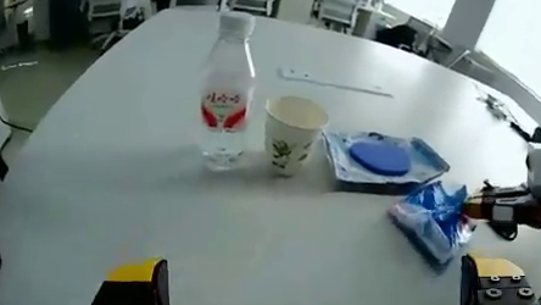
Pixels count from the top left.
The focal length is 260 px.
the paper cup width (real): 6 cm
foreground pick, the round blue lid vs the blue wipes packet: the blue wipes packet
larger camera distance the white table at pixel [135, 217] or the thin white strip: the thin white strip
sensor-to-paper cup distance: 27 cm
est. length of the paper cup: 9 cm
